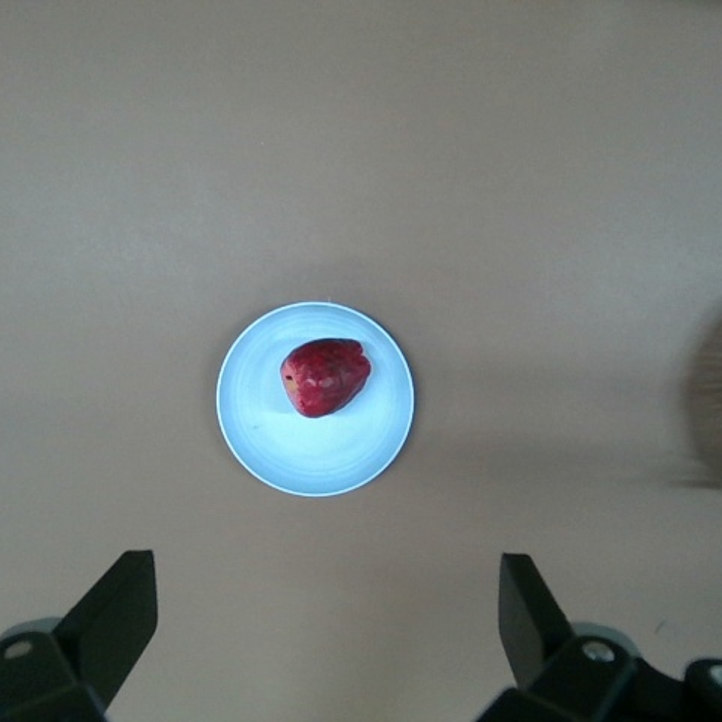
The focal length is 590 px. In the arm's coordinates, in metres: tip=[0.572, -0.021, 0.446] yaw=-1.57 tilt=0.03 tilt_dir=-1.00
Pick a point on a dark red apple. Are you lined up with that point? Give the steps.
Dark red apple: at (324, 372)
Going straight down, the gripper lands at: (345, 402)
Error right in the picture ≈ -0.018 m
Error up in the picture ≈ 0.031 m
Picture right, in the arm's axes = (cos(yaw), sin(yaw)) = (cos(-1.57), sin(-1.57)) = (0.001, -1.000)
Picture up, in the arm's axes = (-sin(yaw), cos(yaw)) = (1.000, 0.001)
Move = error right × picture right + error up × picture up = -0.018 × (0.001, -1.000) + 0.031 × (1.000, 0.001) = (0.031, 0.018) m
Target = tip + move = (0.572, -0.021) + (0.031, 0.018) = (0.603, -0.003) m
Length of the move = √(0.031² + 0.018²) = 0.036 m
Lined up (within 0.02 m)? 0.036 ≥ 0.02, so no
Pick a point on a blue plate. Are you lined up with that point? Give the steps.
Blue plate: at (307, 458)
Going straight down, the gripper lands at: (345, 402)
Error right in the picture ≈ -0.042 m
Error up in the picture ≈ -0.064 m
Picture right, in the arm's axes = (cos(yaw), sin(yaw)) = (cos(-1.57), sin(-1.57)) = (0.001, -1.000)
Picture up, in the arm's axes = (-sin(yaw), cos(yaw)) = (1.000, 0.001)
Move = error right × picture right + error up × picture up = -0.042 × (0.001, -1.000) + (-0.064) × (1.000, 0.001) = (-0.064, 0.042) m
Target = tip + move = (0.572, -0.021) + (-0.064, 0.042) = (0.508, 0.021) m
Length of the move = √((-0.064)² + 0.042²) = 0.077 m
Lined up (within 0.02 m)? 0.077 ≥ 0.02, so no
